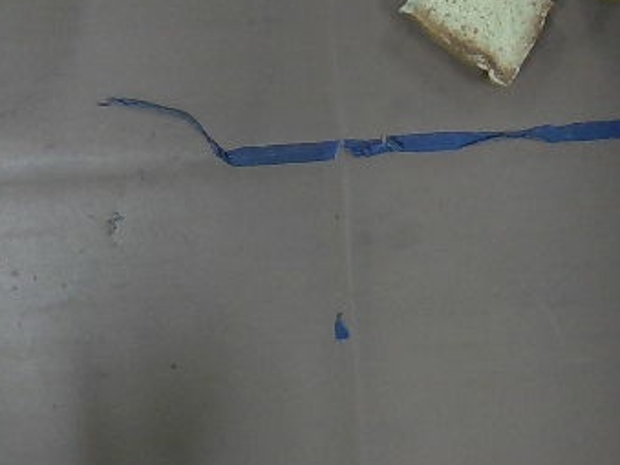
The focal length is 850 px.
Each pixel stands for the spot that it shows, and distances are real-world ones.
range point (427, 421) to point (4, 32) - 304 mm
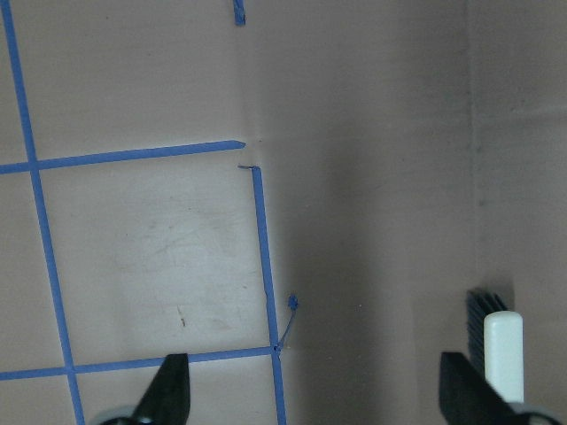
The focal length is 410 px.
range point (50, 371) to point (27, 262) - 132 mm
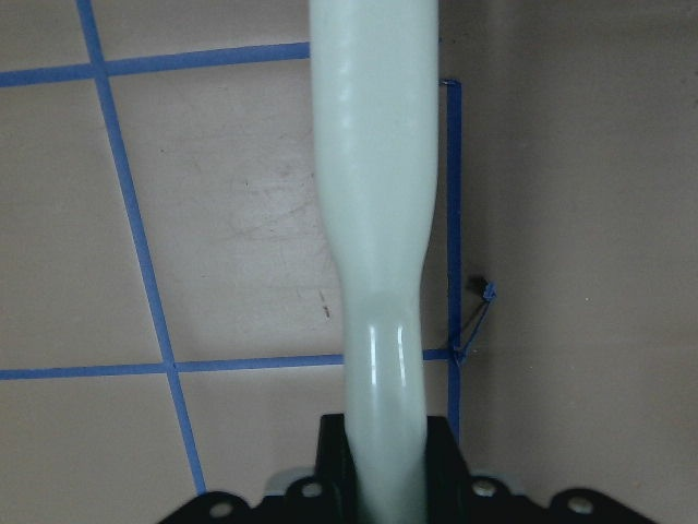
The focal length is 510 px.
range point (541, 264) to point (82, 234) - 355 mm
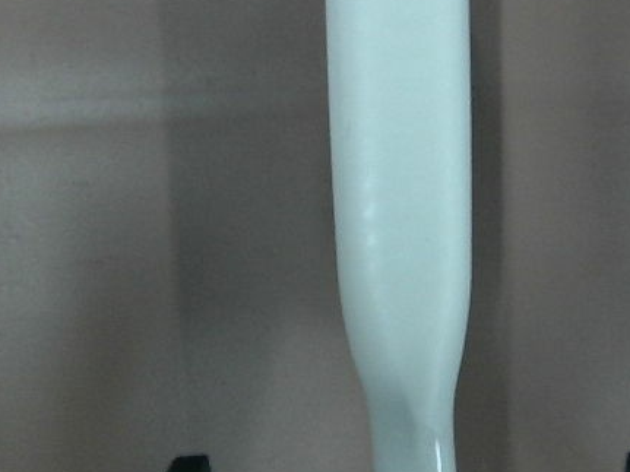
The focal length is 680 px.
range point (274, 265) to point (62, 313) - 75 mm
